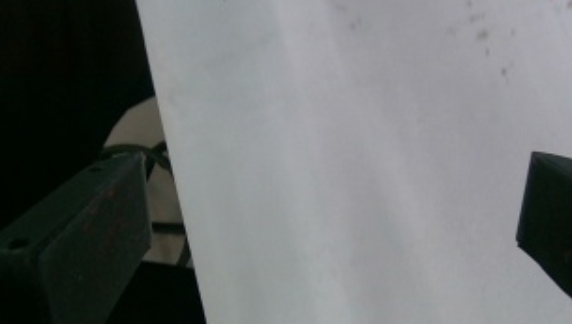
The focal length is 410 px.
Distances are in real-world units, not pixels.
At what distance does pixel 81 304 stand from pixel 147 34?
0.698ft

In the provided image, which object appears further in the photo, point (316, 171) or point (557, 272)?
point (316, 171)

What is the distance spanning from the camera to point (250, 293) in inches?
8.64

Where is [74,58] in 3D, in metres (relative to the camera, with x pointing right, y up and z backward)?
(-0.196, 0.096, -0.377)

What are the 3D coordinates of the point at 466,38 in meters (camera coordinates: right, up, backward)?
(0.096, 0.066, -0.212)

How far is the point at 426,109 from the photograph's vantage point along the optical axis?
0.695ft

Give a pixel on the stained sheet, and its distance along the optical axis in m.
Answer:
[389,152], 0.213 m

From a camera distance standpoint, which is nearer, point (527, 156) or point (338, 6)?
point (527, 156)

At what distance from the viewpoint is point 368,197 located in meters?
0.213

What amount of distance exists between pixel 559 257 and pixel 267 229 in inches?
6.05

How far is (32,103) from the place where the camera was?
36.7 cm

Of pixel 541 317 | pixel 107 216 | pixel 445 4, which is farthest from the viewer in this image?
pixel 445 4

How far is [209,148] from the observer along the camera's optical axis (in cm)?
23.2

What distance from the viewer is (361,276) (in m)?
0.210

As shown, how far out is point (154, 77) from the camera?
24.4 centimetres

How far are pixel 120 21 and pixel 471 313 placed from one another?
14.64 inches

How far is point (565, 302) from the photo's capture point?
0.627 feet

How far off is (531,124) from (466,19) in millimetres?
65
